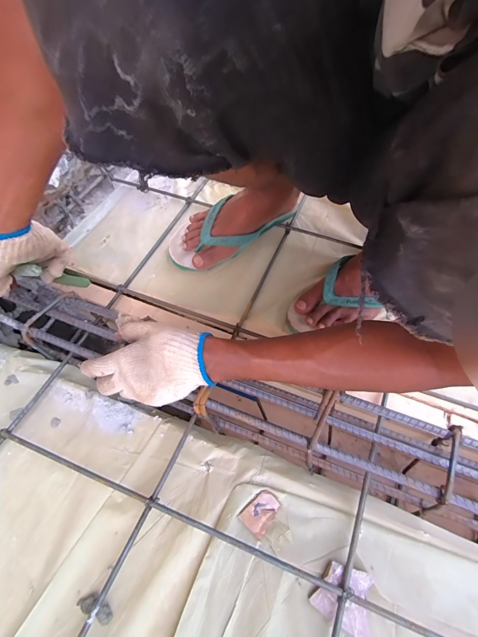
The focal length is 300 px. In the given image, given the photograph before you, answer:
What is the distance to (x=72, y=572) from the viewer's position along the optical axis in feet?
1.071

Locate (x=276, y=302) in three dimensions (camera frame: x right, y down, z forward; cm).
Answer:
(6.5, -2.5, 51.0)

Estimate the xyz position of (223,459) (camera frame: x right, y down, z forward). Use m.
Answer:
(-0.019, 0.191, 0.397)

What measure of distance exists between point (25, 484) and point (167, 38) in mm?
473

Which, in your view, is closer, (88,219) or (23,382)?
(23,382)

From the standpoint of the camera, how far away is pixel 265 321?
1.612 ft

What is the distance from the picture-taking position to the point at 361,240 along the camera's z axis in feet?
1.905

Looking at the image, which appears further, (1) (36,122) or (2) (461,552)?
(2) (461,552)

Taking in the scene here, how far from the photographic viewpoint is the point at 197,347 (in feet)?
1.177

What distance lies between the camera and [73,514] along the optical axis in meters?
0.359

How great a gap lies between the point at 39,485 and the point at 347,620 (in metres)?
0.386

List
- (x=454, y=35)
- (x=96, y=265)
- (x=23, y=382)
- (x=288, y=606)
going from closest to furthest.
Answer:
(x=454, y=35) → (x=288, y=606) → (x=23, y=382) → (x=96, y=265)

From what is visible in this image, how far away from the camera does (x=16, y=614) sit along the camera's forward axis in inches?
12.07

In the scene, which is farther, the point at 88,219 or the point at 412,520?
the point at 88,219

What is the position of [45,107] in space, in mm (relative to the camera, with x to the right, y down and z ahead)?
(-165, -179, 278)

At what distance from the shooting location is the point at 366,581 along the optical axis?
30.4 cm

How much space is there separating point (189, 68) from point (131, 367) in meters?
0.300

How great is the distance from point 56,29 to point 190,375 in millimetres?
296

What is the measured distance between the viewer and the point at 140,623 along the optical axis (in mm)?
300

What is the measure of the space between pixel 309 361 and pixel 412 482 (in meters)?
0.176

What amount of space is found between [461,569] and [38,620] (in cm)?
45.2

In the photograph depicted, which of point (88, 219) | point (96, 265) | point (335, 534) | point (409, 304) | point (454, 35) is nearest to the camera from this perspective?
point (454, 35)

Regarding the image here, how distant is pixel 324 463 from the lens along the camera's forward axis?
0.389 meters
